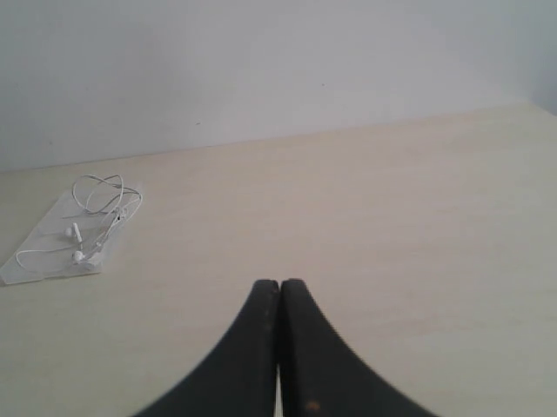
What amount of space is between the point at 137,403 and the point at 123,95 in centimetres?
48.1

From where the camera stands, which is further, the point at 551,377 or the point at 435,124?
the point at 435,124

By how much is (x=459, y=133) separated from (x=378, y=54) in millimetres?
170

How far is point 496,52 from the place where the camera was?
644mm

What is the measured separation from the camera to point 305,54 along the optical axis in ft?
2.09

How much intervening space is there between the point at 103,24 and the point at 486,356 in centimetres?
60.6

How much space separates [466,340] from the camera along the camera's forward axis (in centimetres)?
33.3

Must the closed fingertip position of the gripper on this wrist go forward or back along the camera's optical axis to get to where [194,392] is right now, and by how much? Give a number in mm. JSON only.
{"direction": "back", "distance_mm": 54}

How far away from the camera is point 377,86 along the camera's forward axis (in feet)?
2.20

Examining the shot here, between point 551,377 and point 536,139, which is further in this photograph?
point 536,139

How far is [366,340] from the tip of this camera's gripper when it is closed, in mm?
251

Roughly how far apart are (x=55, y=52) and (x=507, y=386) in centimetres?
67.2

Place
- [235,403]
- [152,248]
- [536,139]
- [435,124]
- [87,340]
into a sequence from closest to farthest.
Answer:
[235,403] → [87,340] → [152,248] → [536,139] → [435,124]

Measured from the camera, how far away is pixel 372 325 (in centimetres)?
35.6

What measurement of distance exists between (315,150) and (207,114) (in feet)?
0.60

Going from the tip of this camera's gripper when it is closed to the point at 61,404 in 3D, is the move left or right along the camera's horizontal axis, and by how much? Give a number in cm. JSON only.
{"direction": "left", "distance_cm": 16.4}

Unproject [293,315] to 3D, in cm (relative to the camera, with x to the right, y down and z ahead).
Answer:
(0.4, 2.7, 9.4)

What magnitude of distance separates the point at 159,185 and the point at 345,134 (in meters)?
0.30

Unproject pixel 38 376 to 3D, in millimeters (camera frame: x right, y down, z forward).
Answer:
(-195, 152, 354)

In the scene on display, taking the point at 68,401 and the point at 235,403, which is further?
the point at 68,401

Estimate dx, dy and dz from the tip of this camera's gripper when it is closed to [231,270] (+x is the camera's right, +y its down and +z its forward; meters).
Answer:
(-0.047, 0.049, 0.318)

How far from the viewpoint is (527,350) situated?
12.54 inches

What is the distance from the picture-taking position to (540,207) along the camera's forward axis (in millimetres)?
464

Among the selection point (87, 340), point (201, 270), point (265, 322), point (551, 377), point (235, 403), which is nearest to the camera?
point (235, 403)

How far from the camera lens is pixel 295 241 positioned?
1.529ft

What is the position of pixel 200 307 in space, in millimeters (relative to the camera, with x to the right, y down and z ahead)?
(-71, 108, 399)

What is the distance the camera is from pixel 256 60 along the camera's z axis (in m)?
0.64
